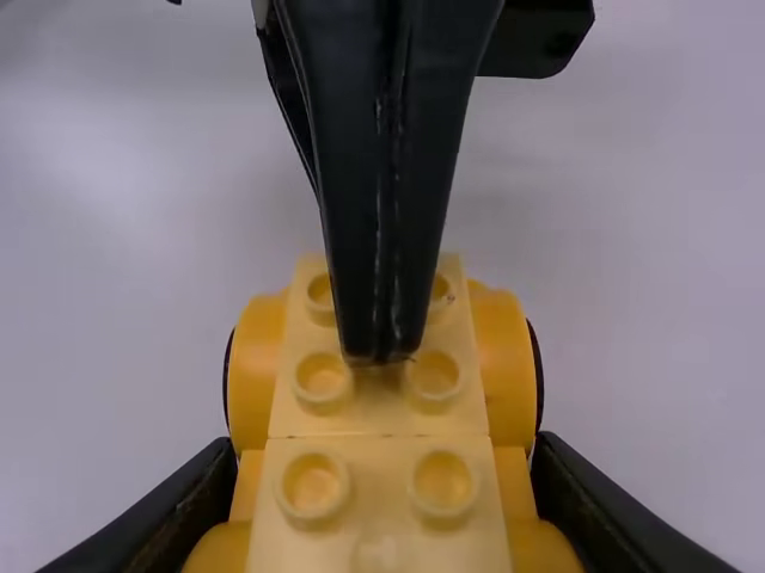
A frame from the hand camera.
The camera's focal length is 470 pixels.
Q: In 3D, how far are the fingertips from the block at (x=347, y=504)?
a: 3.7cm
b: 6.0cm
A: a
